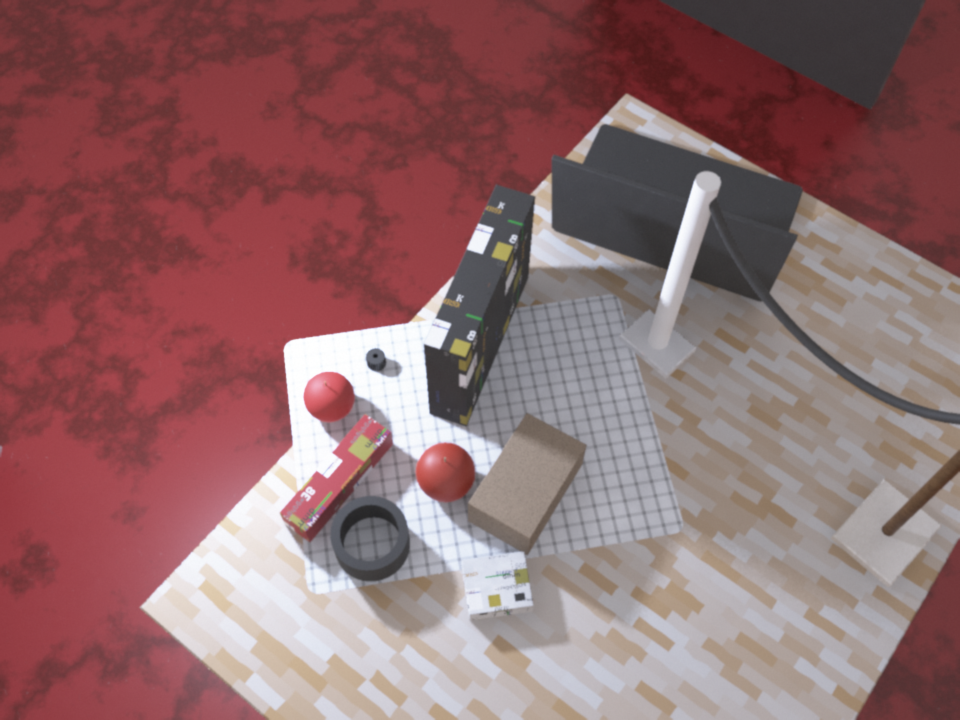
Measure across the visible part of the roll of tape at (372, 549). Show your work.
Actual size ≈ 10.8 cm
Opposite edges: (360, 497), (380, 579)
Size in pixels = √((380 - 360)² + (579 - 497)²) = 84 px
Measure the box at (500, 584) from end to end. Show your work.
Actual size ≈ 8.2 cm
Opposite edges: (465, 590), (528, 581)
Size in pixels = √((528 - 465)² + (590 - 581)²) = 64 px
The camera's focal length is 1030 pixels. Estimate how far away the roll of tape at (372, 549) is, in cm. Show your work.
Depth = focal length · actual size / size in pixels = 1030 · 10.8 / 84 = 132.4 cm
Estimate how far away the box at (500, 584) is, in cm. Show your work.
Depth = focal length · actual size / size in pixels = 1030 · 8.2 / 64 = 132.0 cm
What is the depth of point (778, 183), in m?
1.66
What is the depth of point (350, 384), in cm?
143.6
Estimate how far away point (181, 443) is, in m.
2.11
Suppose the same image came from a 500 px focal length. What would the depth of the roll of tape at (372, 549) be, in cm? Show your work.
Depth = focal length · actual size / size in pixels = 500 · 10.8 / 84 = 64.3 cm
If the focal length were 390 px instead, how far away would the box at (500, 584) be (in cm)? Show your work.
Depth = focal length · actual size / size in pixels = 390 · 8.2 / 64 = 50.0 cm
